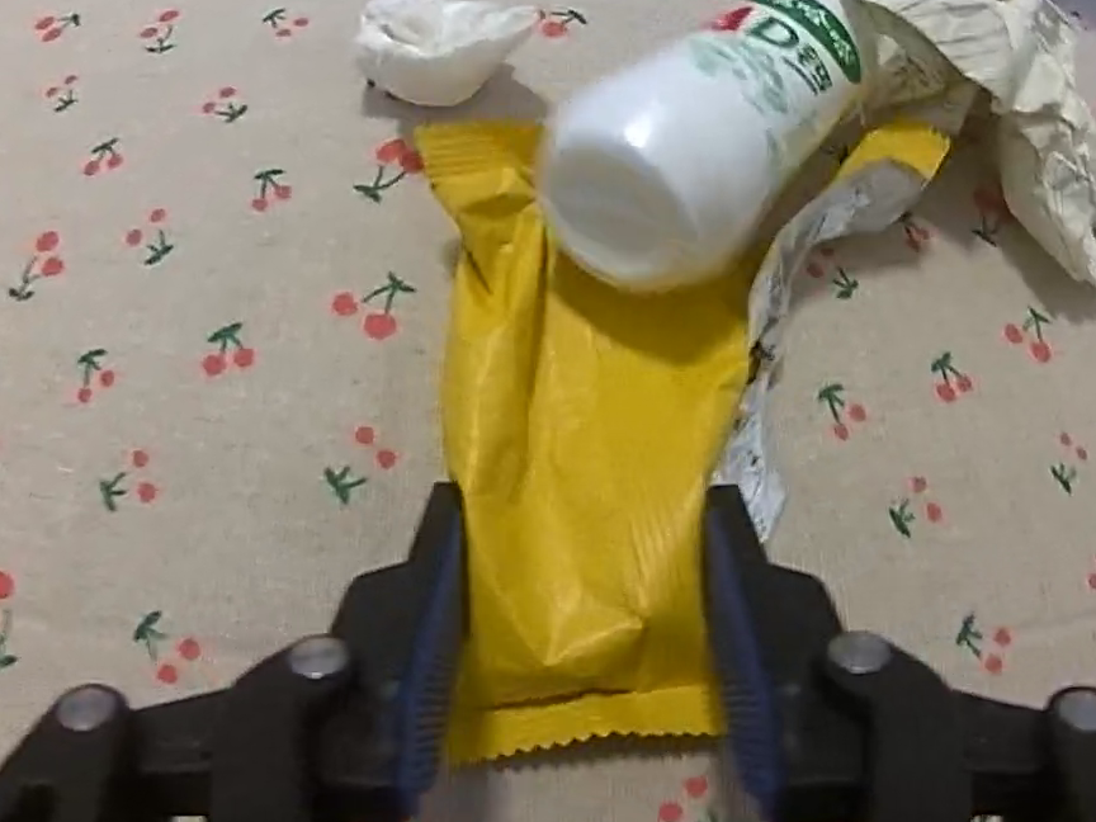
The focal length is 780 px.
The white bottle at x=662, y=166 is how far from the camera, in cm? No need to be exact.
12 cm
Does a 6 cm opening suffice to grasp the white bottle at x=662, y=166 across its width? True or false?
True
